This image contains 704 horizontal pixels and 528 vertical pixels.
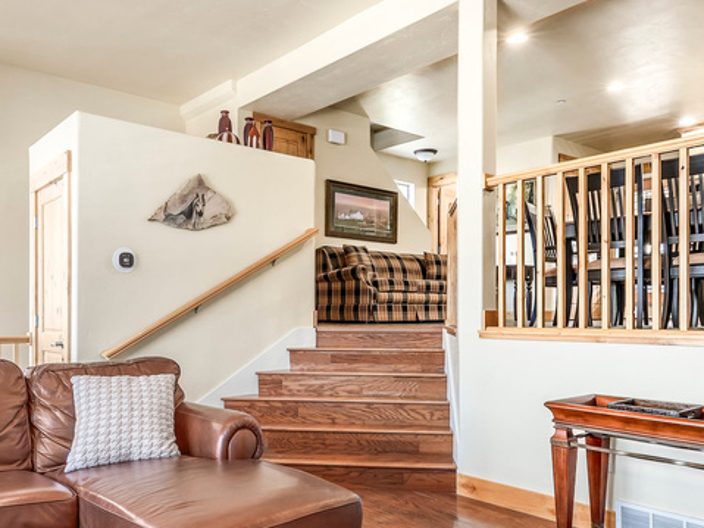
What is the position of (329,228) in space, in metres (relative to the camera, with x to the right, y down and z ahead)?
(-0.24, -0.33, 6.28)

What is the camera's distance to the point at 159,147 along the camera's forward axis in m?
4.32

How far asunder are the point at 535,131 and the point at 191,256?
16.3ft

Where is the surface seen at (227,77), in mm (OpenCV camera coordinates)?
(-1183, -1715, 5898)

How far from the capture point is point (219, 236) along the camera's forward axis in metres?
4.61

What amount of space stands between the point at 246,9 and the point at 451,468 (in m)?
3.46

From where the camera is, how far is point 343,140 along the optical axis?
21.6 ft

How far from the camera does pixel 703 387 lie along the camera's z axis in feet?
9.25

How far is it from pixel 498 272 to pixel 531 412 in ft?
2.77

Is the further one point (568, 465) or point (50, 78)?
point (50, 78)

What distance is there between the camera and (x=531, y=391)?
3424mm

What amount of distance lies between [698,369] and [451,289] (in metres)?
1.93

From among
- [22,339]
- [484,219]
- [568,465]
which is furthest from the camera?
[22,339]

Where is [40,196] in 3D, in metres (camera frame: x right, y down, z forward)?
(-2.36, -0.49, 4.61)

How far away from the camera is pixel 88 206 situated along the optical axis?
396cm

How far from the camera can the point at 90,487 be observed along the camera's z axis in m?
2.12

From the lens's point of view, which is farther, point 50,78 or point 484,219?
point 50,78

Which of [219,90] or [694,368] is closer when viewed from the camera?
[694,368]

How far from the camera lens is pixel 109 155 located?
407cm

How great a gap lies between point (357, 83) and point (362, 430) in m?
2.87

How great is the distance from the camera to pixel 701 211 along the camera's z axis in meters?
3.78

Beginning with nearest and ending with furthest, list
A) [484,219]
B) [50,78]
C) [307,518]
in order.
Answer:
[307,518]
[484,219]
[50,78]

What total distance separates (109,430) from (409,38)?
3344 mm
